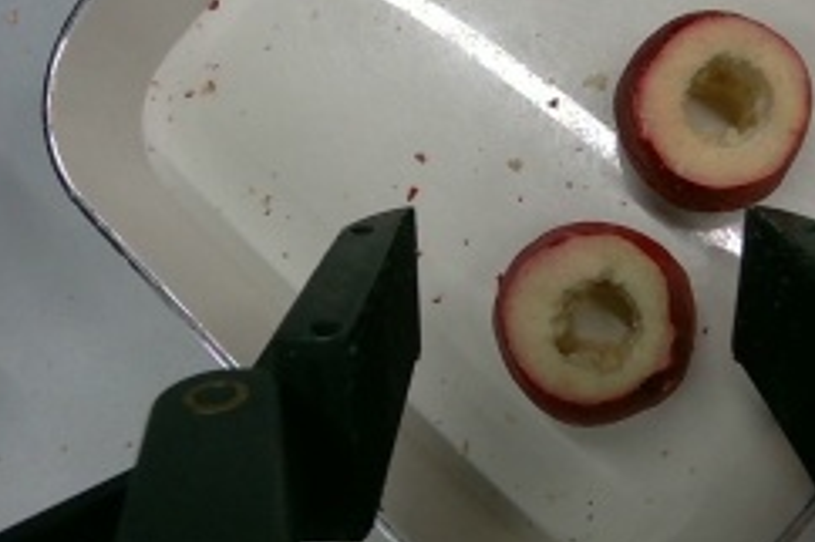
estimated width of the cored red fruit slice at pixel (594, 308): 3 cm
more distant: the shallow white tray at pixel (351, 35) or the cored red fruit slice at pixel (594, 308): the shallow white tray
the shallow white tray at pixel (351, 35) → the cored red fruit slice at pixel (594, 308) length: 7 cm
